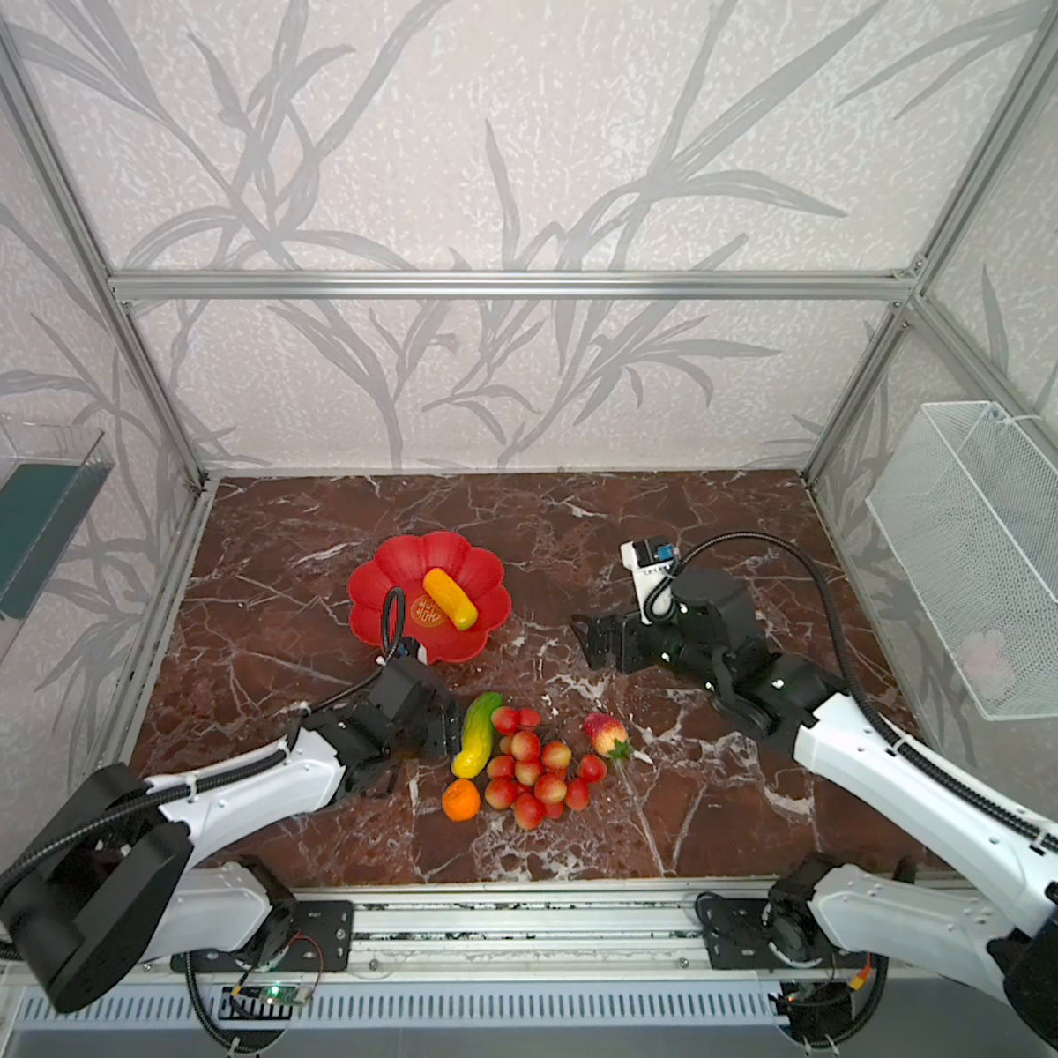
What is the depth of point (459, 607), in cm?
100.3
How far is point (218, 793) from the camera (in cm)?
49.5
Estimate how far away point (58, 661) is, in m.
0.887
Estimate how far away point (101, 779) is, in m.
0.457
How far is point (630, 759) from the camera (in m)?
0.892
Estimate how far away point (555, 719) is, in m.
0.931
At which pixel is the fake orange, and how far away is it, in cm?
(460, 800), 81.6 cm
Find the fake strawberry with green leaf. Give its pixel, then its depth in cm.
(607, 735), 87.0 cm
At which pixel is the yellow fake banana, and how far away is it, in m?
(437, 583), 1.034 m
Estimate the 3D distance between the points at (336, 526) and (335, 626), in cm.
20.8
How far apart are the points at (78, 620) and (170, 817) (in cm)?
60.0
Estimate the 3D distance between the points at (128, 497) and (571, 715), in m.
0.787
